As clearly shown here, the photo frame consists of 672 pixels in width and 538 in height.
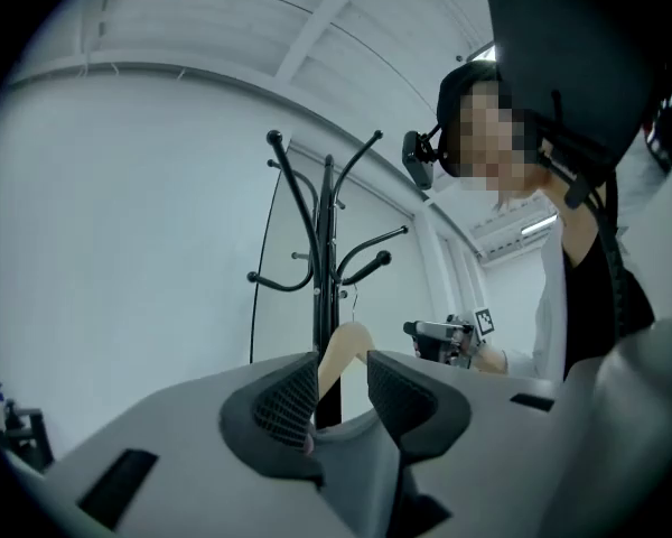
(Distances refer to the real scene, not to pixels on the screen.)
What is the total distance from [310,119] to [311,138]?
0.587ft

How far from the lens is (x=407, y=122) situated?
1195 mm

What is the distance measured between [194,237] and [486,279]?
5237 mm

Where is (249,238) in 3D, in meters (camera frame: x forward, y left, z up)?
(0.618, 0.339, 0.121)

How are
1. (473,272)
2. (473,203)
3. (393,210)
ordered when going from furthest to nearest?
(473,272)
(473,203)
(393,210)

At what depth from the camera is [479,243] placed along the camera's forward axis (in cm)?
293.6

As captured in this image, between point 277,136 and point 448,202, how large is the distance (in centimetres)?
264.2

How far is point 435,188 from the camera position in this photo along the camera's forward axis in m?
1.756

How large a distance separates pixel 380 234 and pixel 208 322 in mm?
1283

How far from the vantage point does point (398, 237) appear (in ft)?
5.052

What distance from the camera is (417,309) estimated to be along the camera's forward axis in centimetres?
132.3

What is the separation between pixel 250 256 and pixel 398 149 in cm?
154.1

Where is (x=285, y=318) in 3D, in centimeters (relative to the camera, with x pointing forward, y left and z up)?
(72.9, 23.0, -22.4)

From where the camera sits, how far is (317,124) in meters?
1.097

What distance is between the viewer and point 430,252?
1660mm

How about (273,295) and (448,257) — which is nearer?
(273,295)

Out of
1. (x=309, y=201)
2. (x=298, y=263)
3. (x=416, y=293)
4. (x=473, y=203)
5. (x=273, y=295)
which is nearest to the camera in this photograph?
(x=273, y=295)

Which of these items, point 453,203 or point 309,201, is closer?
point 309,201

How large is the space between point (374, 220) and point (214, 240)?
119.4cm

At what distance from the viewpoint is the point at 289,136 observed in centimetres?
91.9

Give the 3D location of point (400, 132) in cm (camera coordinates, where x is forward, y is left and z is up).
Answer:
(129.4, -60.0, 130.8)

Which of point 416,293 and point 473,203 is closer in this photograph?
point 416,293

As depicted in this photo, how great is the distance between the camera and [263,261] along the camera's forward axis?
0.763 metres
